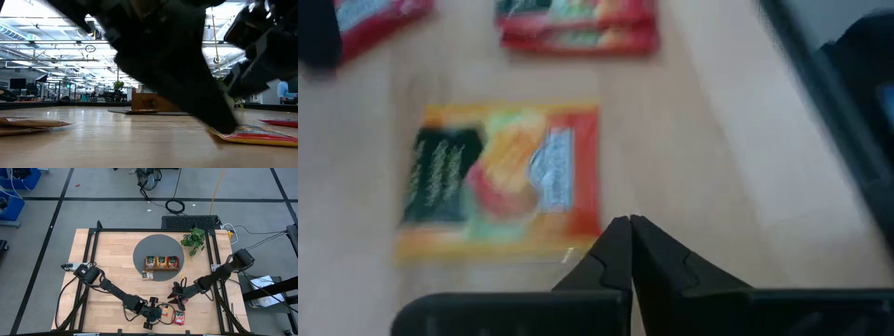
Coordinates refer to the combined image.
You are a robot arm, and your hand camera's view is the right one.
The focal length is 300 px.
claw tip to the orange-yellow sachet near (499, 177) distance: 0.06 metres
